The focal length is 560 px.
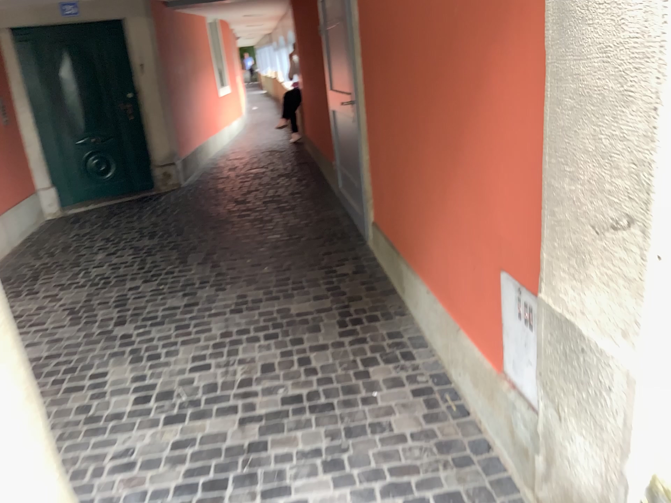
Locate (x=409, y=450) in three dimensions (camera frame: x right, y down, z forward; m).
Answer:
(0.30, 0.75, 2.11)

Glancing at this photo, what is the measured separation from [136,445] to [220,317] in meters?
1.11

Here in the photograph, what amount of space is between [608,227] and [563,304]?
10.8 inches

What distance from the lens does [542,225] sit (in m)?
1.42

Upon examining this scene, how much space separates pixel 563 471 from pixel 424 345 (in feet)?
4.28

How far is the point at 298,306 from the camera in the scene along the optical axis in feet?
11.0

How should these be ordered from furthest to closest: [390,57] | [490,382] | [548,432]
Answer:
[390,57] > [490,382] > [548,432]

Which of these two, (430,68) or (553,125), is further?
(430,68)

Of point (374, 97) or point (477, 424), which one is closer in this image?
point (477, 424)

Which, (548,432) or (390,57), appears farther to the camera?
(390,57)

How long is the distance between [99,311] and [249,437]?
1747 millimetres

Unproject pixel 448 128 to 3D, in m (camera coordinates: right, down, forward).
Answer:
(0.44, -0.45, 2.06)

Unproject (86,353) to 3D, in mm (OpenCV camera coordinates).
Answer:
(-1322, 554, 3039)

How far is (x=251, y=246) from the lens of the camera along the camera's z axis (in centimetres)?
441

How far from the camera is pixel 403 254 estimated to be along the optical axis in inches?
117

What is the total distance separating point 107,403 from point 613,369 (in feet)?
7.18

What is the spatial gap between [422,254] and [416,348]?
1.58 ft

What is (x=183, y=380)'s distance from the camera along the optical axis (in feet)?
8.89

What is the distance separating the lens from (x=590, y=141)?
1152mm

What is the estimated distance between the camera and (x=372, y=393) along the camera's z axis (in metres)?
2.47

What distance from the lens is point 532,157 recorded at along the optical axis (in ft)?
4.81

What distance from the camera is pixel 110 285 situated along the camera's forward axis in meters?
3.95

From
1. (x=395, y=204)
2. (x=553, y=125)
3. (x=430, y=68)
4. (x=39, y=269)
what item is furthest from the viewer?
(x=39, y=269)
